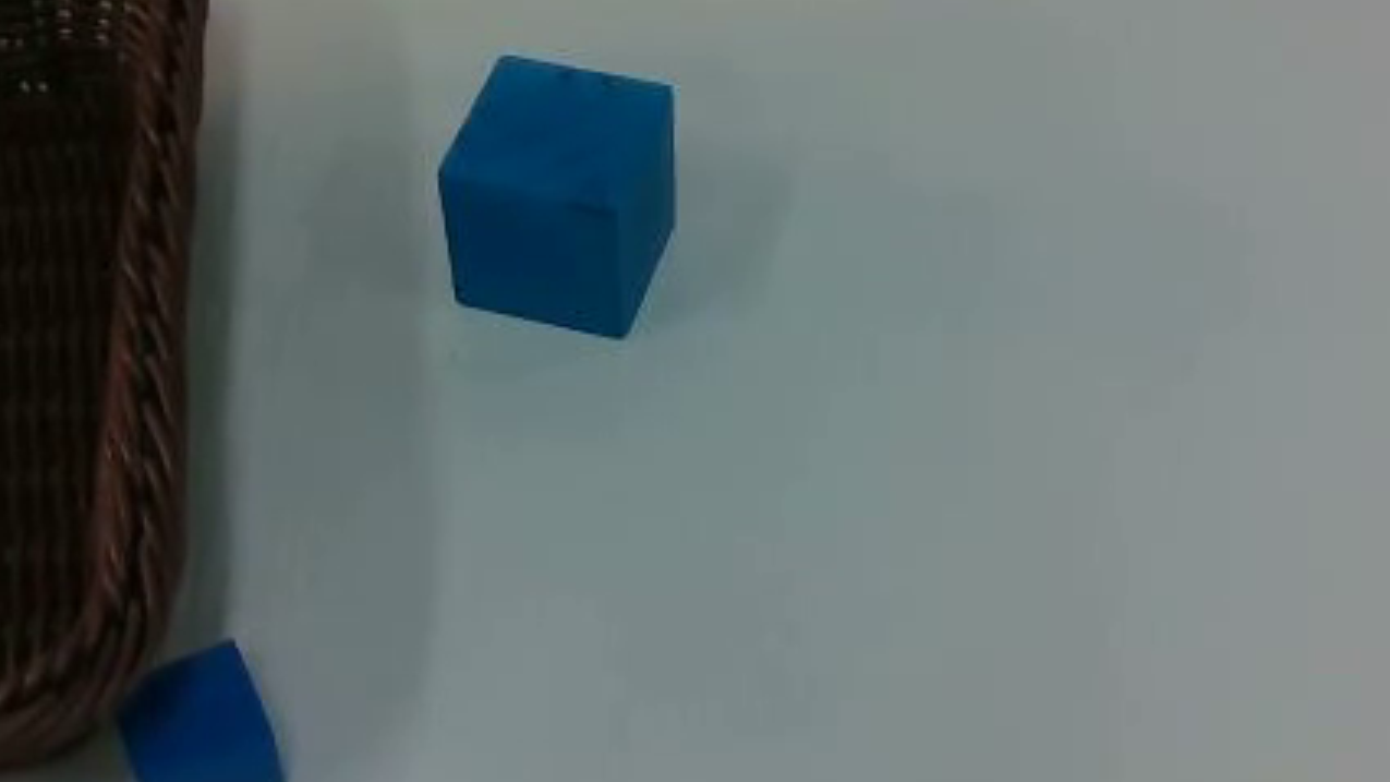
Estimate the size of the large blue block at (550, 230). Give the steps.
Real size ≈ 6.7 cm
Opposite edges: (534, 321), (580, 70)
Size in pixels = √((580 − 534)² + (321 − 70)²) = 255 px
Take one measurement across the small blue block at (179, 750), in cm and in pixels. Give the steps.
Real size ≈ 3.0 cm
Opposite edges: (132, 771), (266, 712)
Size in pixels = √((266 − 132)² + (771 − 712)²) = 146 px
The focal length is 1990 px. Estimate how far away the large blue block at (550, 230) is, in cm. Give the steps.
Depth = focal length × real size ÷ size in pixels = 1990 × 6.7 ÷ 255 = 52.3 cm
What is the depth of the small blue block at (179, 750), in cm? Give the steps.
Depth = focal length × real size ÷ size in pixels = 1990 × 3.0 ÷ 146 = 40.9 cm
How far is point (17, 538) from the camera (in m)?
0.48
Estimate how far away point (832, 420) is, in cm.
50.8
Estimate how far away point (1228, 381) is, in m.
0.51
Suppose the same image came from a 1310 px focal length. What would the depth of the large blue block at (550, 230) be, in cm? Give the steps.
Depth = focal length × real size ÷ size in pixels = 1310 × 6.7 ÷ 255 = 34.4 cm
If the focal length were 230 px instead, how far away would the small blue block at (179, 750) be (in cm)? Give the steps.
Depth = focal length × real size ÷ size in pixels = 230 × 3.0 ÷ 146 = 4.7 cm
